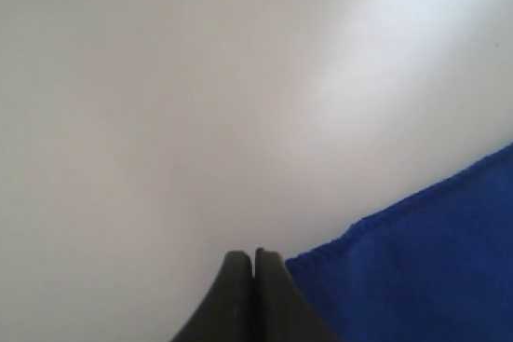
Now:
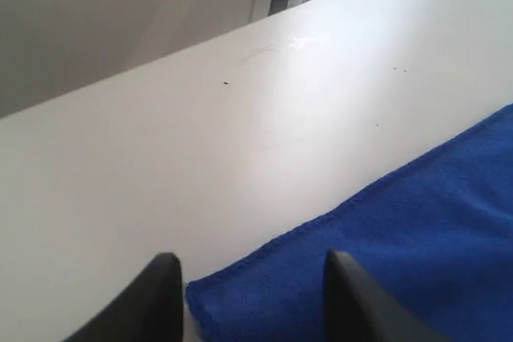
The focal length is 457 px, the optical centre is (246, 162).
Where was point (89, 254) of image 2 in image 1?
[184, 113]
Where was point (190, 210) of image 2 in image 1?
[283, 92]
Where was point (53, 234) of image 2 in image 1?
[151, 87]
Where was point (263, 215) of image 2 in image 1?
[356, 112]
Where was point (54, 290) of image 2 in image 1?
[149, 137]
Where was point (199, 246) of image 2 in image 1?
[289, 128]
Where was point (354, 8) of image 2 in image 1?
out of view
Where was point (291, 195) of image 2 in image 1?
[388, 98]
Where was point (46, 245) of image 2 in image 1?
[144, 95]
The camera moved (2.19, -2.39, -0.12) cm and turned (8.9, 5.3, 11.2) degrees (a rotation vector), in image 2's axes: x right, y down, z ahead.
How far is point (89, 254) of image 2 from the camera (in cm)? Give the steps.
Same point in image 1: (184, 113)
Lens distortion: small
Corrected for the turn = (184, 113) rotated by (-8.9, -5.3, -11.2) degrees = (139, 201)
Shift in y = 201 - 254 = -53 px
Pixels from centre = 201 - 162 = 39 px
Depth = (focal length × move down - pixels from centre × move ahead) / shift = (457 × (-2.39) - 39 × (-0.12)) / (-53) = (-1092.23 - (-4.68)) / (-53) = -1087.55 / (-53) = 20.5 cm
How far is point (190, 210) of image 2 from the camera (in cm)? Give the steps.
Same point in image 1: (283, 92)
Lens distortion: small
Corrected for the turn = (283, 92) rotated by (-8.9, -5.3, -11.2) degrees = (233, 162)
Shift in y = 162 - 210 = -48 px
Pixels from centre = 162 - 162 = 0 px
Depth = (focal length × move down - pixels from centre × move ahead) / shift = (457 × (-2.39) - 0 × (-0.12)) / (-48) = (-1092.23 - 0) / (-48) = -1092.23 / (-48) = 22.8 cm
